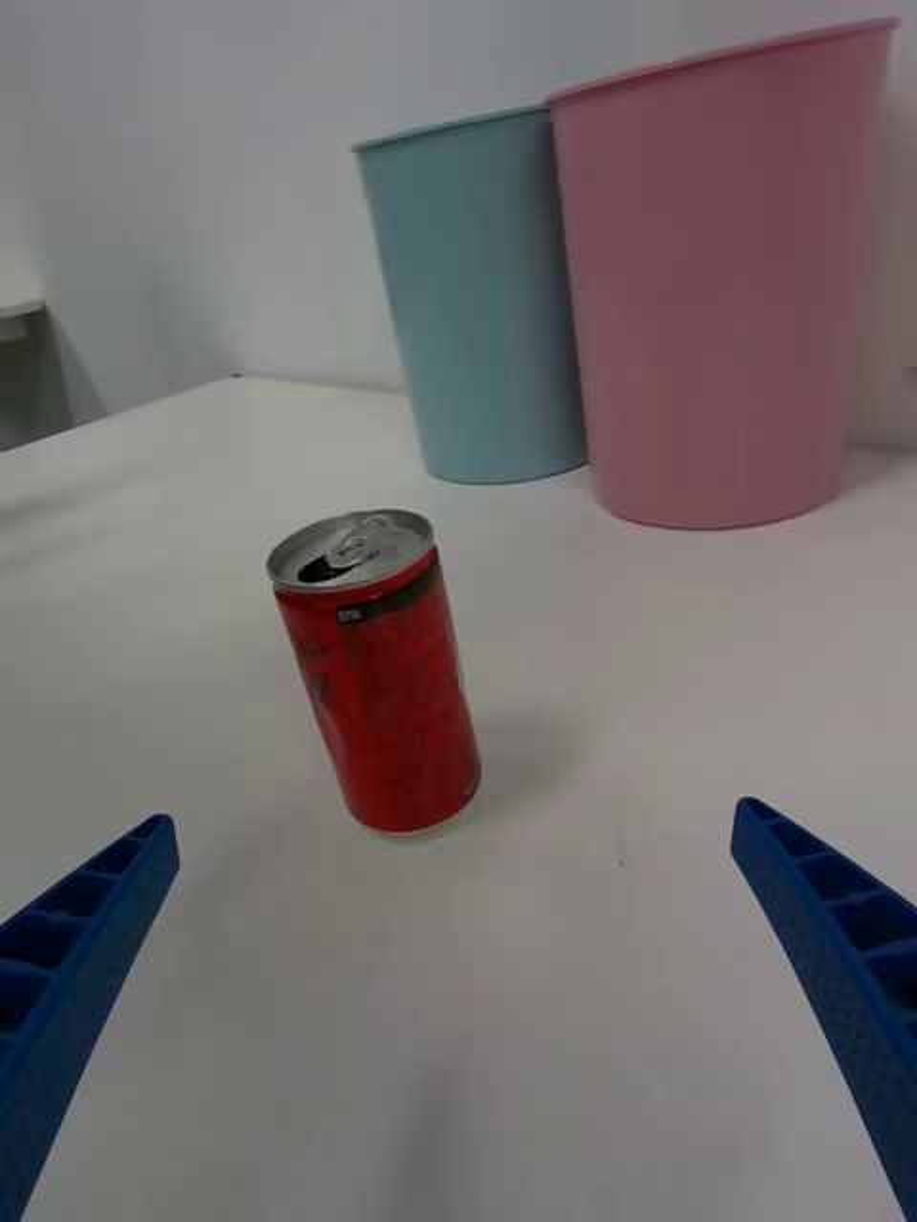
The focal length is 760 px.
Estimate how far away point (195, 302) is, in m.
1.046
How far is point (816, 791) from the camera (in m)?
0.249
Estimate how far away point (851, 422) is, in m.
0.485
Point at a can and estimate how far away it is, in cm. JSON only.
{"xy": [379, 697], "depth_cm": 23.1}
